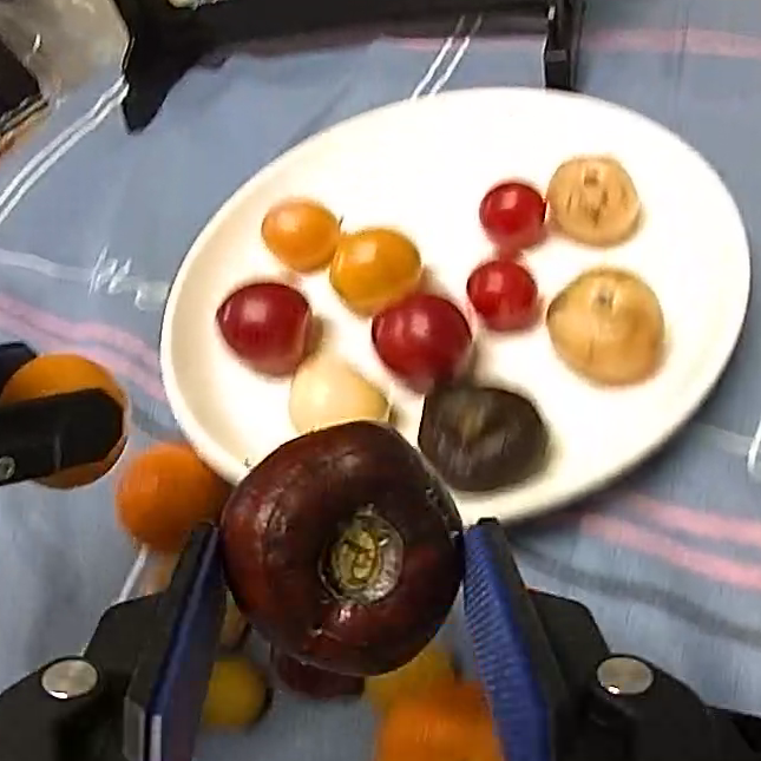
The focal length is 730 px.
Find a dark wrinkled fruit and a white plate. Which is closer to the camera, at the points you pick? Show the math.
Dark wrinkled fruit: pixel (343, 536), depth ≈ 11.3 cm
White plate: pixel (415, 169), depth ≈ 37.9 cm
Compare the depths: 11.3 < 37.9
Closer: dark wrinkled fruit
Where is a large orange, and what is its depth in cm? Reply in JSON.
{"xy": [434, 743], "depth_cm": 17.2}
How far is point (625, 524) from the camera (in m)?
0.23
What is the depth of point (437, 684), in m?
0.19
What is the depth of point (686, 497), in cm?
23.2
